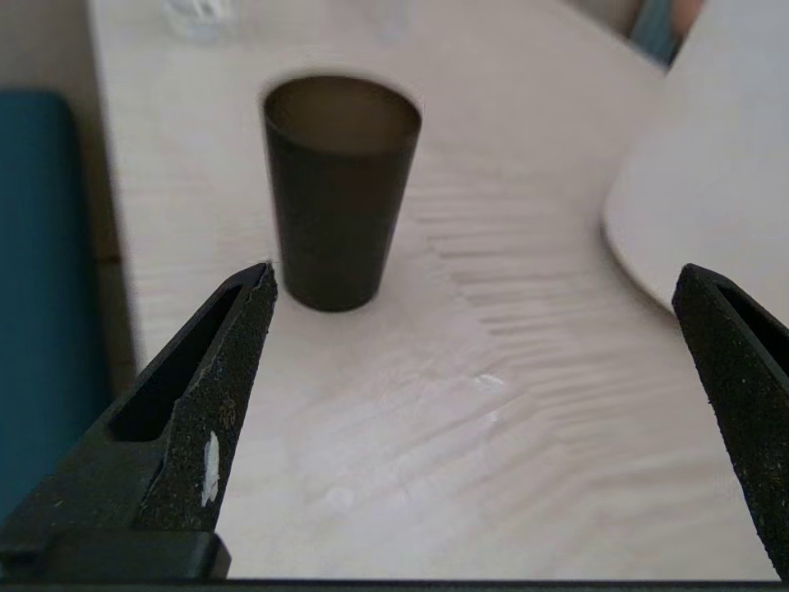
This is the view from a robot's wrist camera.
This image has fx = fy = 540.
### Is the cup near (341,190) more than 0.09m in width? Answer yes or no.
no

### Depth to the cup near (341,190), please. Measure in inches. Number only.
9.8

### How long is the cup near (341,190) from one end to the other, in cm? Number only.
12.7

